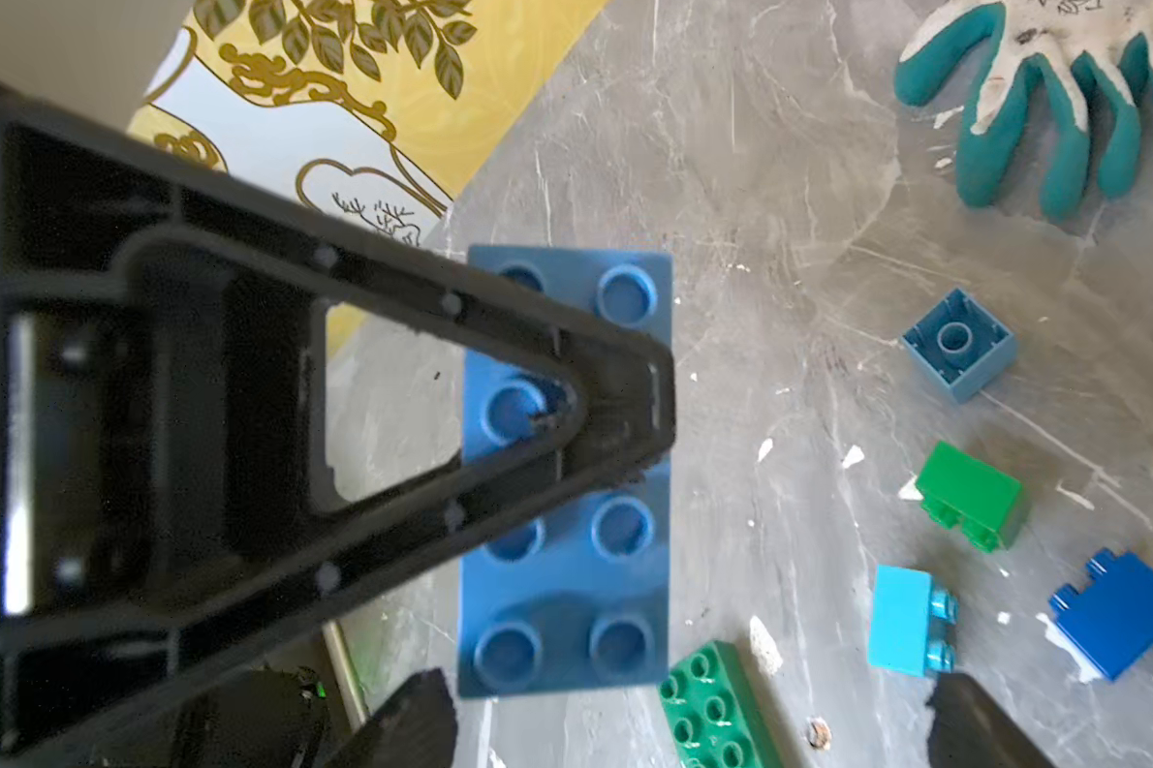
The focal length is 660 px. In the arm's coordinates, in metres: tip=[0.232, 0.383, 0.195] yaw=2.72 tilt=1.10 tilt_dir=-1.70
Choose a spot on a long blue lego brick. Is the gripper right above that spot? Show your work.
Long blue lego brick: at (566, 587)
Spot straight below the gripper: (941, 750)
Offset right in the image: about -0.017 m
Offset up in the image: about 0.016 m
Image right, in the arm's axes = (cos(yaw), sin(yaw)) = (cos(2.72), sin(2.72)) = (-0.912, 0.409)
Image up, in the arm's axes = (-sin(yaw), cos(yaw)) = (-0.409, -0.912)
Move = offset right * image right + offset up * image up = -0.017 * (-0.912, 0.409) + 0.016 * (-0.409, -0.912) = (0.009, -0.022) m
Target = tip + move = (0.232, 0.383) + (0.009, -0.022) = (0.241, 0.361) m
Length of the move = sqrt(0.009^2 + (-0.022)^2) = 0.024 m
Lined up (within 0.02 m)? 0.024 >= 0.02, so no
